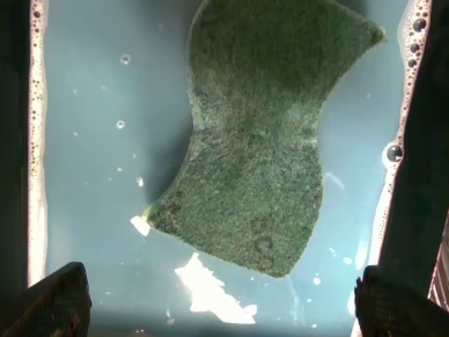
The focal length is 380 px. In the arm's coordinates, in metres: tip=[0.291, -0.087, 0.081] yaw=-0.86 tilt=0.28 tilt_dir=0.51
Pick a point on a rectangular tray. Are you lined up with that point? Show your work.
Rectangular tray: at (107, 80)
Going straight down, the gripper lands at: (213, 206)
Gap right in the image ≈ -0.047 m
Gap up in the image ≈ 0.051 m
Image right, in the arm's axes = (cos(yaw), sin(yaw)) = (cos(-0.86), sin(-0.86)) = (0.652, -0.758)
Image up, in the arm's axes = (-sin(yaw), cos(yaw)) = (0.758, 0.652)
Move = gap right · image right + gap up · image up = -0.047 · (0.652, -0.758) + 0.051 · (0.758, 0.652) = (0.008, 0.069) m
Goal = tip + move = (0.291, -0.087) + (0.008, 0.069) = (0.299, -0.018) m
Distance to move = √(0.008² + 0.069²) = 0.069 m
Lined up (within 0.02 m)? 0.069 ≥ 0.02, so no
